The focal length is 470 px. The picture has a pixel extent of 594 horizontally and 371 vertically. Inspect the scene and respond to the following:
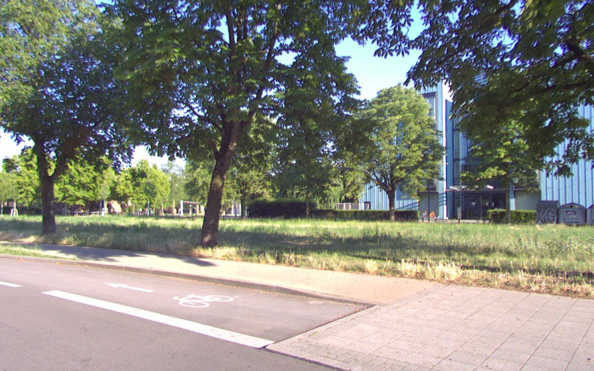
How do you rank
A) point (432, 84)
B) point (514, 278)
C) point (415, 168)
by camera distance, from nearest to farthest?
point (514, 278) < point (432, 84) < point (415, 168)

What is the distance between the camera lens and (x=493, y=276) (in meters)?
7.78

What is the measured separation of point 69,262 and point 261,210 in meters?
42.0

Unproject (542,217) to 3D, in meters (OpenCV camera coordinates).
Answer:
(15.98, 2.03, 30.70)

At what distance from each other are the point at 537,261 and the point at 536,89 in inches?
152

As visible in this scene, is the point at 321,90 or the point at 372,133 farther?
the point at 372,133

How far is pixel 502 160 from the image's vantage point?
101ft

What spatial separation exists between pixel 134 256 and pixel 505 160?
83.0 ft

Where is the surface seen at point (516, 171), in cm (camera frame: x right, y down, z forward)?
(1452, -91, 3119)

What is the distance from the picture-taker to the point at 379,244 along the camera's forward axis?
1402cm

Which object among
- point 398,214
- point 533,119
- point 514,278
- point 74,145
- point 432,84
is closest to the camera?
point 514,278

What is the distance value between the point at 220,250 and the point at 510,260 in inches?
271

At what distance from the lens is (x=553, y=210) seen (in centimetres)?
3033

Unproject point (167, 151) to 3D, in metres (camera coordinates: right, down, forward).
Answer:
(-3.65, -0.92, 13.06)

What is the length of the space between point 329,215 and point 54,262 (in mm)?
36852

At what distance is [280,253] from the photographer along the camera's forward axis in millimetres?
11601

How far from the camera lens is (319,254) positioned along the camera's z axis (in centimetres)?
1171

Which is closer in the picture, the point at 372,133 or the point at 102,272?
the point at 102,272

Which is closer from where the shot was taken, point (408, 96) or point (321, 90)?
point (321, 90)

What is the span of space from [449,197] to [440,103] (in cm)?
956

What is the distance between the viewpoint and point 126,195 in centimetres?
7478

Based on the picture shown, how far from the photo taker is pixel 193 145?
13394 millimetres

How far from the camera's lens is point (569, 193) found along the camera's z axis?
137ft
